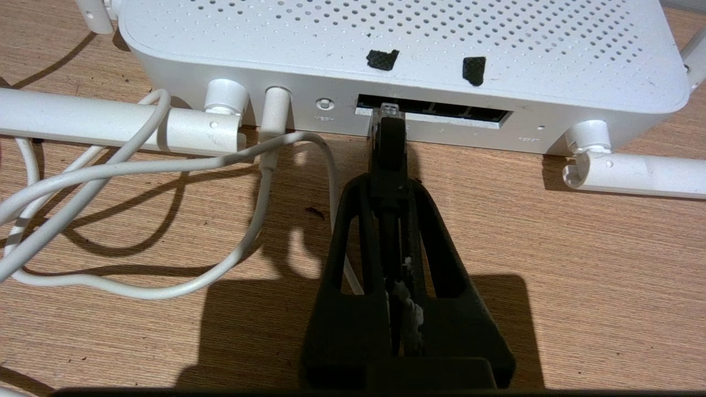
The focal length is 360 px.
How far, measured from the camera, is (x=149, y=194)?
12.2 centimetres

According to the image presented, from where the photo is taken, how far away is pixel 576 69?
0.118 meters

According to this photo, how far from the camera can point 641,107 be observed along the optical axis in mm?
117

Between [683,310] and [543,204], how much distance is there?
6.0 centimetres

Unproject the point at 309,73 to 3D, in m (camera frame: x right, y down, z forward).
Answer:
(-0.013, -0.039, 0.107)

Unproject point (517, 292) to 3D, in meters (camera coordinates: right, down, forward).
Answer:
(0.056, 0.031, 0.123)

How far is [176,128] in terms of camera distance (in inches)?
4.08

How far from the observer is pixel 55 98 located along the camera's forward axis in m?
0.105

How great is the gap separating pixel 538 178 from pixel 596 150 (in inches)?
0.94

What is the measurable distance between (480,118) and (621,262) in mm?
75

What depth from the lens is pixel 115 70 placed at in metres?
0.139

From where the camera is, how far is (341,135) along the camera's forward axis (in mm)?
137

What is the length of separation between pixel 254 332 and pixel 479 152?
0.347ft

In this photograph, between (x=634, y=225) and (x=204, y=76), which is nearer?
(x=204, y=76)

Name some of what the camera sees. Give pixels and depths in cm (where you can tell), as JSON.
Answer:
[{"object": "router", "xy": [385, 38], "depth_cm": 11.3}, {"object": "white cord", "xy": [165, 167]}, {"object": "ethernet cable", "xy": [392, 146]}]

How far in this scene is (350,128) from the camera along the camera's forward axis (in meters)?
0.132

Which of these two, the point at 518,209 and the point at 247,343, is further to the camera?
the point at 518,209
